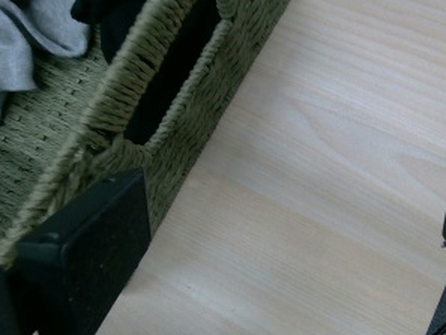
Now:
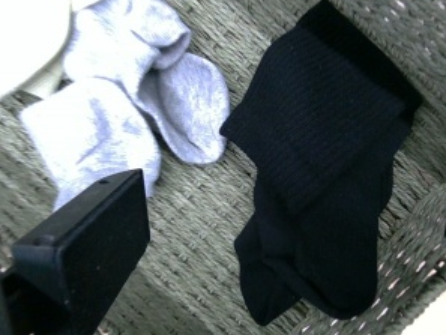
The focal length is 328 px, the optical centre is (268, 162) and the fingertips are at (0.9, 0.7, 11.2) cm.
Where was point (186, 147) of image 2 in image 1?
[59, 49]
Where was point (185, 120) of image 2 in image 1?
[55, 30]
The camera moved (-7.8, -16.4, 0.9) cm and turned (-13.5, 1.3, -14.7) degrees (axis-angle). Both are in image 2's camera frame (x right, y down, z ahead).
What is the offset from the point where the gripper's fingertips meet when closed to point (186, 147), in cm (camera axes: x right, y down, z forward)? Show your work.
Match in image 1: (59, 49)
Lens distortion: small
With the camera's turn undone = (59, 49) rotated by (13.5, -1.3, 14.7) degrees = (69, -111)
Parallax in y = -111 − 147 = -258 px
Pixels from centre = -111 − 162 = -273 px
Depth = (focal length × move down − pixels from centre × move ahead) / parallax = (328 × (-16.4) − (-273) × 0.9) / (-258) = (-5379.2 − (-245.7)) / (-258) = -5133.5 / (-258) = 19.9 cm
Right of the camera = (x − centre x) × depth / focal length = (186 − 268) × 19.9 / 328 = -5.0 cm
Down from the camera = (y − centre y) × depth / focal length = (147 − 162) × 19.9 / 328 = -0.9 cm
Offset = (right, down, depth) − fingertips = (-5.0, -0.9, 19.9) − (0.9, 0.7, 11.2) = (-5.9, -1.6, 8.7) cm
Would the fingertips close on that exact spot? no
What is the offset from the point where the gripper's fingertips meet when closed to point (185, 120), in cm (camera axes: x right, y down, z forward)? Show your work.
Match in image 1: (55, 30)
Lens distortion: small
With the camera's turn undone = (55, 30) rotated by (13.5, -1.3, 14.7) degrees = (67, -138)
Parallax in y = -138 − 120 = -258 px
Pixels from centre = -138 − 162 = -300 px
Depth = (focal length × move down − pixels from centre × move ahead) / parallax = (328 × (-16.4) − (-300) × 0.9) / (-258) = (-5379.2 − (-270)) / (-258) = -5109.2 / (-258) = 19.8 cm
Right of the camera = (x − centre x) × depth / focal length = (185 − 268) × 19.8 / 328 = -5.0 cm
Down from the camera = (y − centre y) × depth / focal length = (120 − 162) × 19.8 / 328 = -2.5 cm
Offset = (right, down, depth) − fingertips = (-5.0, -2.5, 19.8) − (0.9, 0.7, 11.2) = (-5.9, -3.2, 8.6) cm
Would the fingertips close on that exact spot? no
